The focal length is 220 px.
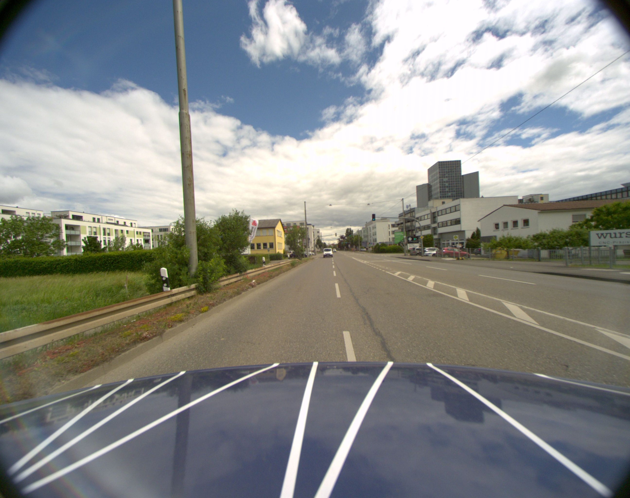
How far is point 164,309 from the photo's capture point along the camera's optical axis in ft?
16.7

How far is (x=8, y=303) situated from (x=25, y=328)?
23.5 feet

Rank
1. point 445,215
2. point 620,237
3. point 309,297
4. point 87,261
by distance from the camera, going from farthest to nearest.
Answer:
point 445,215 > point 87,261 > point 620,237 > point 309,297

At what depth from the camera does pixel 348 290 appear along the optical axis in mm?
8911

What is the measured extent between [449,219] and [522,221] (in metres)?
29.2

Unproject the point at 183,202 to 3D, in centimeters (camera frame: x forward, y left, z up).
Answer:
(636, 382, 139)

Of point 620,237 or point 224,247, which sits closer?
point 224,247

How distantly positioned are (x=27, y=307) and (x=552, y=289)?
21849 mm

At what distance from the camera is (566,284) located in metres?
8.88

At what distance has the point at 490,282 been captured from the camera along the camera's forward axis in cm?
963

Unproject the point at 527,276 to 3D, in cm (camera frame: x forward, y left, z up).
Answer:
(1119, -1069, -128)

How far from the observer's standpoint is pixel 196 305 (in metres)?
5.83

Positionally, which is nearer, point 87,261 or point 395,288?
point 395,288

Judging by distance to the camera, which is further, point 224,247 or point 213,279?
point 224,247

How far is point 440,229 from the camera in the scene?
66.8 metres

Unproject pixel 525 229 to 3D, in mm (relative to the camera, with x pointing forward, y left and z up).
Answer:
(33225, -31468, 3237)

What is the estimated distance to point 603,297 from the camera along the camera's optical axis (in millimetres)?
6637

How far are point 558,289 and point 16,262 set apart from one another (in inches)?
2362

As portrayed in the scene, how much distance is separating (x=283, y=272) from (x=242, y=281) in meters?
5.48

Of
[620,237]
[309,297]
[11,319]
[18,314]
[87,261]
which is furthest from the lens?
[87,261]

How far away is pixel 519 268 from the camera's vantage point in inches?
559

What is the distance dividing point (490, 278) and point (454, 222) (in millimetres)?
61179

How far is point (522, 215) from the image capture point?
33.5 m
